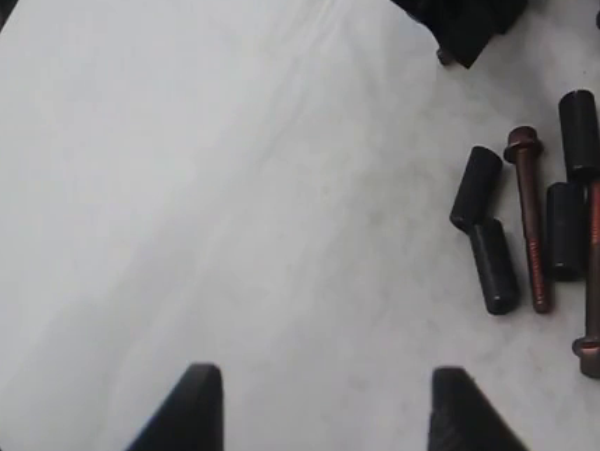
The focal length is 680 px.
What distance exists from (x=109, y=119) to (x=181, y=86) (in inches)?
2.61

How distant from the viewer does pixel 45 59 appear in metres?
0.603

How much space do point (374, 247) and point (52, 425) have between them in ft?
0.799

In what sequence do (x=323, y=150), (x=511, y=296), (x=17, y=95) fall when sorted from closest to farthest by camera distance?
1. (x=511, y=296)
2. (x=323, y=150)
3. (x=17, y=95)

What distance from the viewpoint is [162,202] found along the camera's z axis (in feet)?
1.540

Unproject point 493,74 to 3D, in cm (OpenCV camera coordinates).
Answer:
(10.0, -7.8, 35.9)

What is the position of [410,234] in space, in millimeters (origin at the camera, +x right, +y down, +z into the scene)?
(55, 5, 349)

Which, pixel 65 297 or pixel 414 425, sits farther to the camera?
pixel 65 297

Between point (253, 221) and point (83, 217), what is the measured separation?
0.516ft

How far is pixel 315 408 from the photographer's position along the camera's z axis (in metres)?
0.342

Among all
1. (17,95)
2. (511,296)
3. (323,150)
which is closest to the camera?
(511,296)

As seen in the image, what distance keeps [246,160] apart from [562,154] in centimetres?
20.0

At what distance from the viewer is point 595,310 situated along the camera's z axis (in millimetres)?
279

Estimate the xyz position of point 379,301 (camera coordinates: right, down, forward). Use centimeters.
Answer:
(3.9, 3.7, 34.0)

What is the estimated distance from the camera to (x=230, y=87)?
1.577 feet

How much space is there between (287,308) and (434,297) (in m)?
0.085

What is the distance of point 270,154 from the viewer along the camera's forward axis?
437 millimetres

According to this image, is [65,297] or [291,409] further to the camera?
[65,297]

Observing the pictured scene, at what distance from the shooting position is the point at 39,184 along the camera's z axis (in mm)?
555

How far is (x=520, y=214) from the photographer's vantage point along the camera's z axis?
1.053 feet

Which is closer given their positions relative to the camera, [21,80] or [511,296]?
[511,296]

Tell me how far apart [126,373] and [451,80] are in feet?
0.839

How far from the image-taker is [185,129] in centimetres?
48.8
